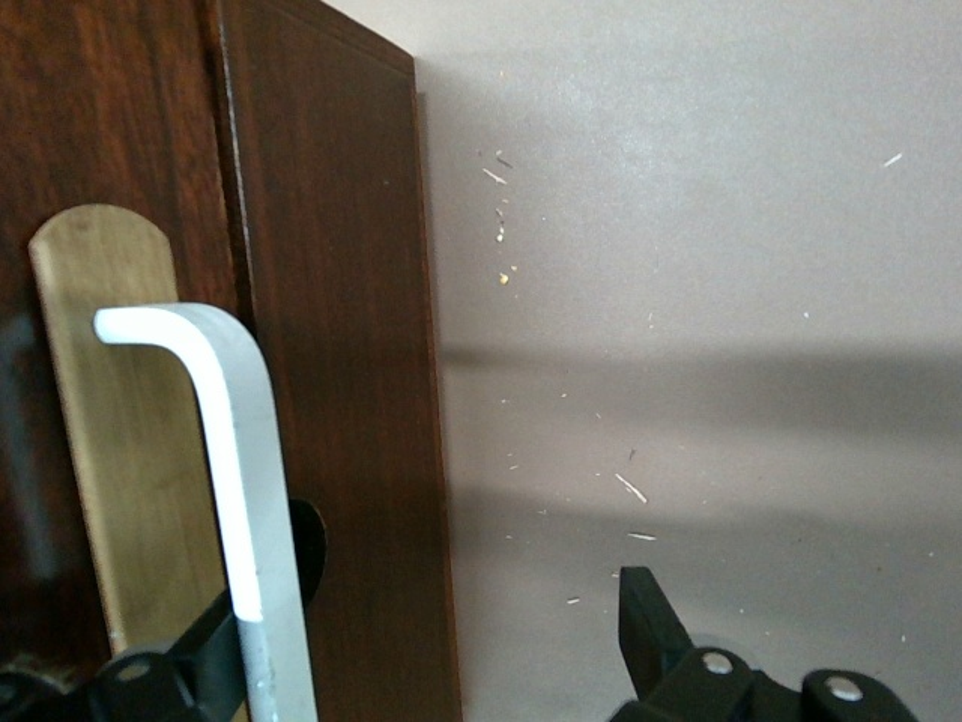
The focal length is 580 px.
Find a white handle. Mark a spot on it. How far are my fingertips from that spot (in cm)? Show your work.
Where the fingertips would meet: pixel (449, 588), depth ≈ 16.4 cm
White handle: pixel (205, 337), depth ≈ 11.1 cm
Ahead = object depth - fingertip depth = 11.1 - 16.4 = -5.3 cm
Right of the fingertips ≈ -4.4 cm
Down from the fingertips ≈ -6.8 cm
Total distance = √(ahead² + right² + down²) = √((-5.3)² + (-4.4)² + (-6.8)²) = 9.7 cm
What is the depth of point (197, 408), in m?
0.138
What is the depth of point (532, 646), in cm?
28.0
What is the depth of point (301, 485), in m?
0.177
